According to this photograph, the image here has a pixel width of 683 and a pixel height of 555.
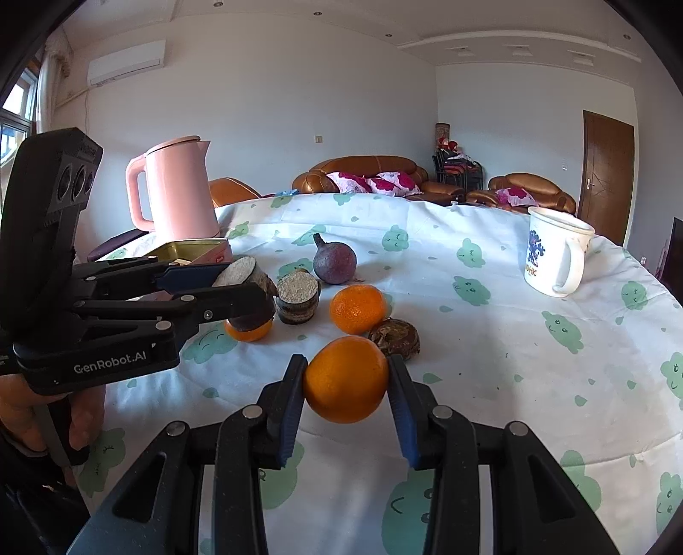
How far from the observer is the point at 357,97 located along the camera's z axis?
8.969 ft

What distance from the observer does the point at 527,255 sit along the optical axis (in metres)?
0.284

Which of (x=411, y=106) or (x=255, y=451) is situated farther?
(x=411, y=106)

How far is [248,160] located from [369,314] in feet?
8.969

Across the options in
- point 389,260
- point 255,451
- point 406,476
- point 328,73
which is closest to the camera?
point 255,451

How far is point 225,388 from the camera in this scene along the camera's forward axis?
172 mm

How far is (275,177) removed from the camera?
2.587 meters

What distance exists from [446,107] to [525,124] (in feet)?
4.931

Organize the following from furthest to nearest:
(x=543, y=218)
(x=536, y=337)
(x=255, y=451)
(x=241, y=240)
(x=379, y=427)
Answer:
(x=241, y=240), (x=543, y=218), (x=536, y=337), (x=379, y=427), (x=255, y=451)

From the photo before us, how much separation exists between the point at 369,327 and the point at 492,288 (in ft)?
0.569

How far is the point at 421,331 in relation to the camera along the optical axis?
0.721 feet

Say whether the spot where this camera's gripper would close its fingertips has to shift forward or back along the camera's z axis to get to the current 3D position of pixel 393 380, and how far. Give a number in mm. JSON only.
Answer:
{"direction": "back", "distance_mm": 29}

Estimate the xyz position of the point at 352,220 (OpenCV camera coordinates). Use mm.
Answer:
(13, -129, 452)

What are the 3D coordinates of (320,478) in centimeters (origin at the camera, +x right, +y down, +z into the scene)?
(-1.3, 9.9, 11.6)

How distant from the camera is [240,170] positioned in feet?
7.598

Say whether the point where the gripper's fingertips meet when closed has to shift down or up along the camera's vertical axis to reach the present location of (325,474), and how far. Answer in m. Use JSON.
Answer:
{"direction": "down", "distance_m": 0.061}

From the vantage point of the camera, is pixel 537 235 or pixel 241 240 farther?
pixel 241 240

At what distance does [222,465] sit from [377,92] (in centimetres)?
406.1

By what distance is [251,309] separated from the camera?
0.467 ft

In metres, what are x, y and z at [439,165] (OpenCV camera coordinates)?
(1.523, -2.070, 3.664)

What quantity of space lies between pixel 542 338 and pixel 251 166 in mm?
2825

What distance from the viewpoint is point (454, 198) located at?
3.090 m

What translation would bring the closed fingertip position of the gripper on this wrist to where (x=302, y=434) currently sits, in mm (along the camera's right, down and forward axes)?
(-27, 48, 11)

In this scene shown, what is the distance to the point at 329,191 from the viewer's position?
2.490m

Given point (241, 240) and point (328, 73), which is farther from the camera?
point (328, 73)

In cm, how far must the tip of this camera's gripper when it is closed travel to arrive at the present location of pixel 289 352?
9.0

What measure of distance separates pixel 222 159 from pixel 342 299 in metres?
2.652
